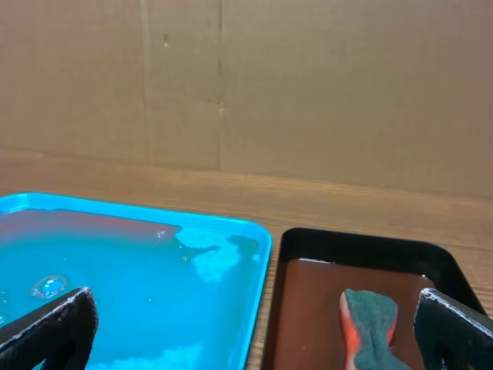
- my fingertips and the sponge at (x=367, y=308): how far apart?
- 0.263 m
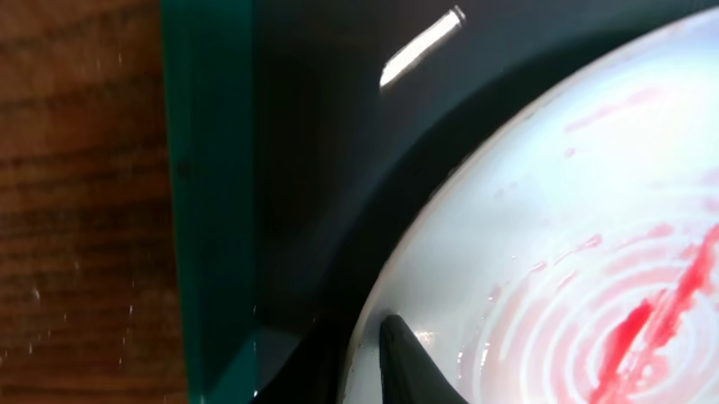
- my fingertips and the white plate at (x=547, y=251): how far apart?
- 0.055 m
